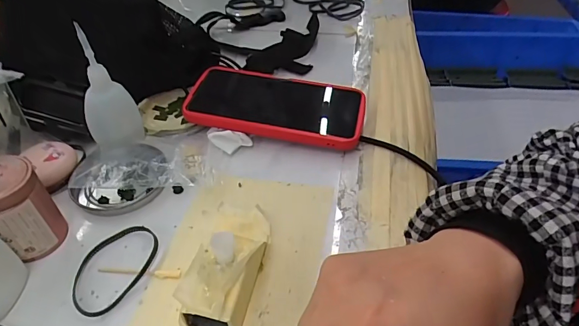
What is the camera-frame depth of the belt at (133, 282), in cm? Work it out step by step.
Opposite edges: (150, 229), (76, 310)
Real span across the view ≈ 7.7 cm
Span in the image = sqrt((150 - 76)^2 + (310 - 229)^2) = 110 px
Focal length ≈ 400 px
Depth = focal length * real span / span in the image = 400 * 7.7 / 110 = 28.0 cm
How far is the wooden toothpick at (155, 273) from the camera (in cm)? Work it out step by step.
Opposite edges: (99, 272), (181, 273)
Real span across the view ≈ 5.7 cm
Span in the image = sqrt((181 - 99)^2 + (273 - 272)^2) = 82 px
Depth = focal length * real span / span in the image = 400 * 5.7 / 82 = 27.8 cm
